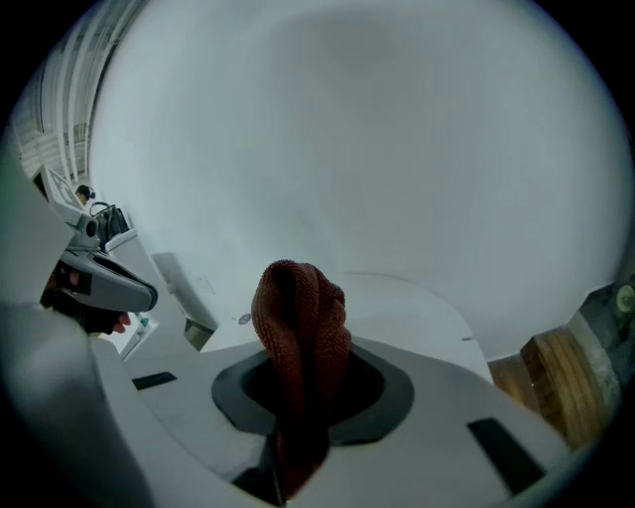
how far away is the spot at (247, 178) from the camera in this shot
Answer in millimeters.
In camera coordinates, the spot at (247, 178) has a depth of 255 mm.
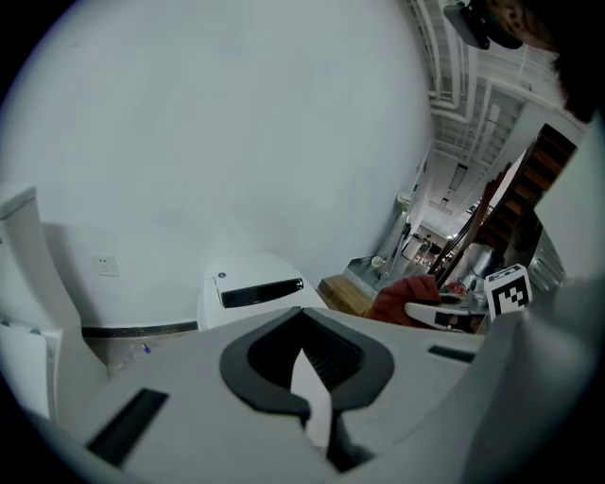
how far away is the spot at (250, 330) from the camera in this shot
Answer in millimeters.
In camera coordinates, the spot at (250, 330) has a depth of 73 mm.
